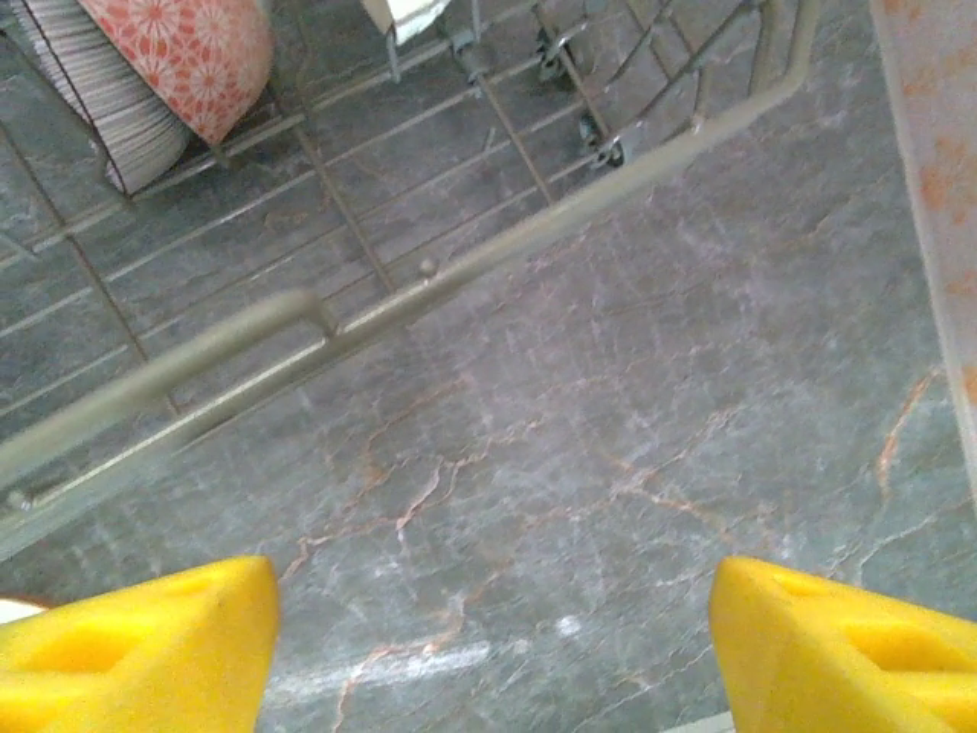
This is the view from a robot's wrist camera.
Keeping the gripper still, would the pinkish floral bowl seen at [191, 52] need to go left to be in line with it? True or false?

False

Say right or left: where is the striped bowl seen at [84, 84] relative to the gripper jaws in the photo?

Left

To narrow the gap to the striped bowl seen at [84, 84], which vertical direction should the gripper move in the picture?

Up

